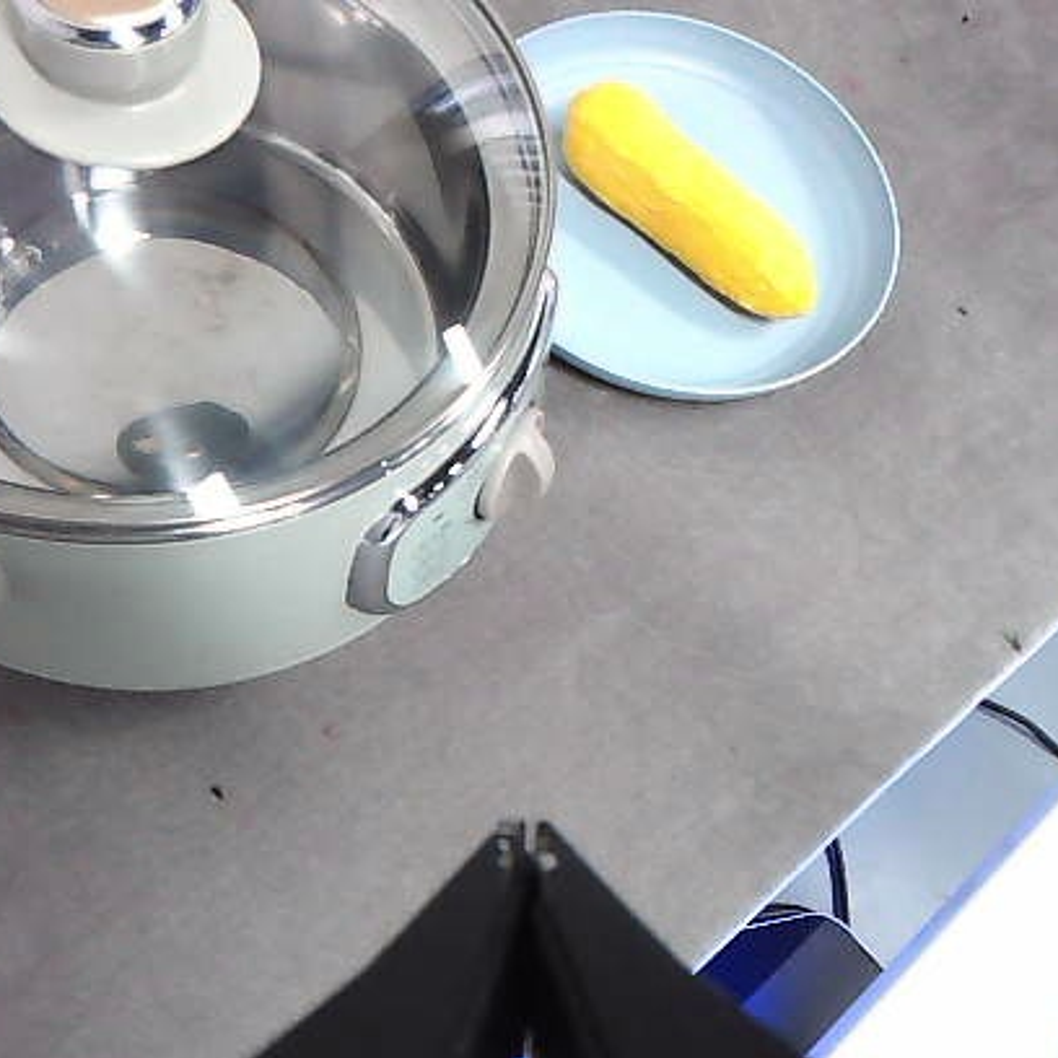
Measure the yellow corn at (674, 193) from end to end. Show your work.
Physical size ≈ 13.1 cm
Edge pixels: (574, 102), (804, 312)
Size in pixels = √((804 - 574)² + (312 - 102)²) = 311 px
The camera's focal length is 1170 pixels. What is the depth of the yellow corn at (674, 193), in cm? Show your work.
Distance = focal length × physical size / size in pixels = 1170 × 13.1 / 311 = 49.3 cm
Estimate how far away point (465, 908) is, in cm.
10.7
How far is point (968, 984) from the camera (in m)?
0.422
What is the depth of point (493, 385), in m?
0.334
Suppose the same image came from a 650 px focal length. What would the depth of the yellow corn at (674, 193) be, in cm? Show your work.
Distance = focal length × physical size / size in pixels = 650 × 13.1 / 311 = 27.4 cm
